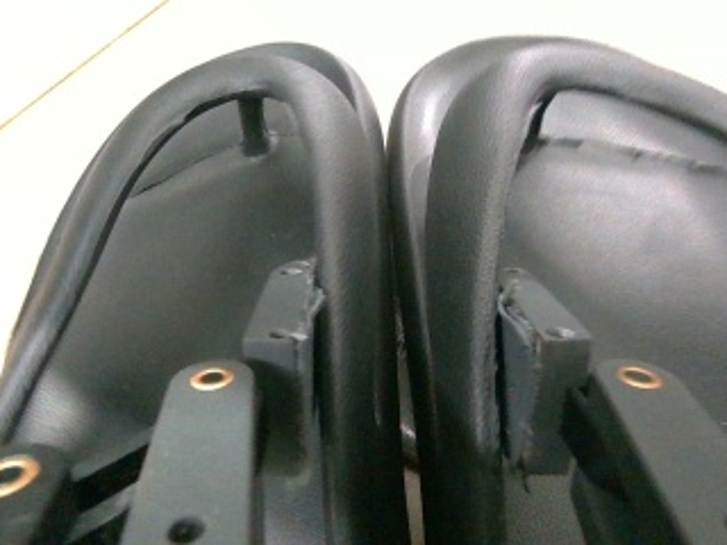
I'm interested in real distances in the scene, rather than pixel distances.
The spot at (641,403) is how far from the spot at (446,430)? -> 34 millimeters.
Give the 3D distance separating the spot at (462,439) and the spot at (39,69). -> 327 millimeters.
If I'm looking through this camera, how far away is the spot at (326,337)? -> 88 millimeters.
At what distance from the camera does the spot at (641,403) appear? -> 65 millimeters.
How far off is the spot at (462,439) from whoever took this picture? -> 87 millimeters.
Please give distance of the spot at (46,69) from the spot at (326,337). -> 299 millimeters.
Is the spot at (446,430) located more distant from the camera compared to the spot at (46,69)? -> No.
